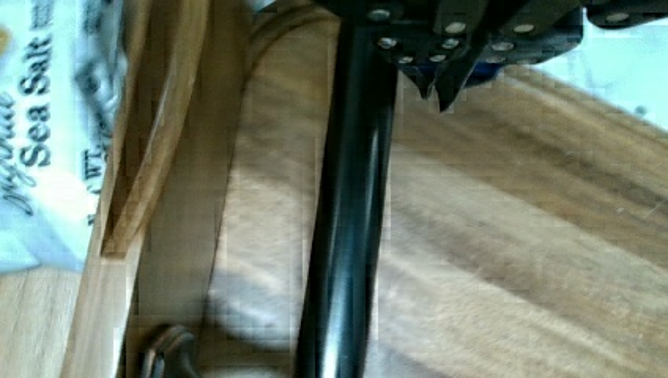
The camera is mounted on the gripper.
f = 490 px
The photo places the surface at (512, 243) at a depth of 22.1 cm.
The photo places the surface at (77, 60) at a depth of 16.4 cm.
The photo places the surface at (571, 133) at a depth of 23.3 cm.
